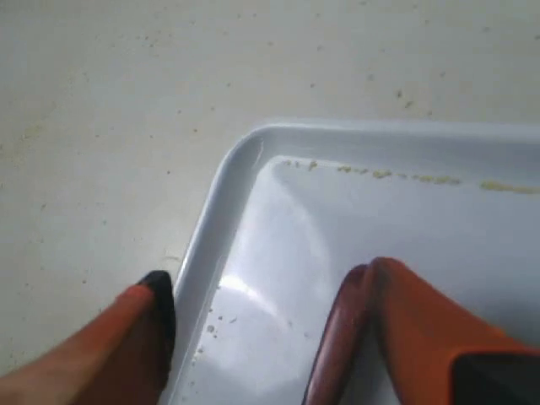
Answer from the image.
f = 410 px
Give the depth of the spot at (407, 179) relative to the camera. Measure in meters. 0.166m.
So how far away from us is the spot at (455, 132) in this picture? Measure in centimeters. About 16.2cm from the camera.
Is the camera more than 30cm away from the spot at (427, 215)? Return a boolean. False
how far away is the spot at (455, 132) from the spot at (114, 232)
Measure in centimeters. Estimated: 19.8cm.
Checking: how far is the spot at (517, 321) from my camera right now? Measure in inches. Approximately 5.1in.
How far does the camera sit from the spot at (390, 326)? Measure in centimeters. Somewhere near 8.3cm.
